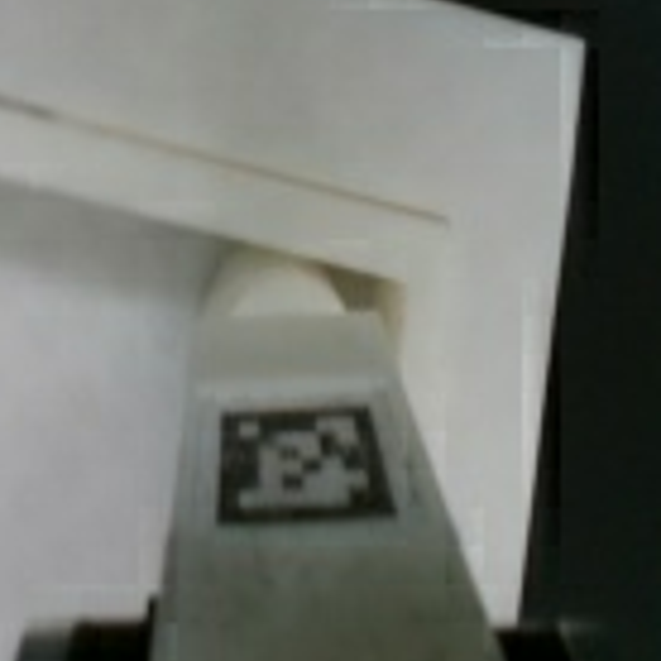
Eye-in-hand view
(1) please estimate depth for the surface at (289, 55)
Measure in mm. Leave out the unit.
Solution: 125
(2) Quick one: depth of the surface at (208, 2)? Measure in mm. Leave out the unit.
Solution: 122
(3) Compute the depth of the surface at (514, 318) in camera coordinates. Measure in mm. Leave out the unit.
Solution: 138
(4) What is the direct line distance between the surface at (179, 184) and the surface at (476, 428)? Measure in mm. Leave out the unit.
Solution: 58
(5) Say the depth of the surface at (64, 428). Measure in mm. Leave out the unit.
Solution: 156
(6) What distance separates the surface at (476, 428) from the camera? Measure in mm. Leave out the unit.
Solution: 139
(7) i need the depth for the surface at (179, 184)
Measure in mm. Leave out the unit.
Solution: 126
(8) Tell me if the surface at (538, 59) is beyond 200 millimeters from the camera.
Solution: No.
